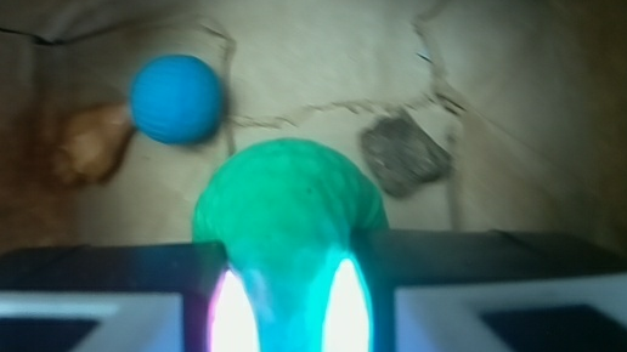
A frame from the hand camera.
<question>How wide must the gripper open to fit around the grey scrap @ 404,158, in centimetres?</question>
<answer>3cm</answer>
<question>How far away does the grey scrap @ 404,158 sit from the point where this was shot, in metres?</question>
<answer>0.17m</answer>
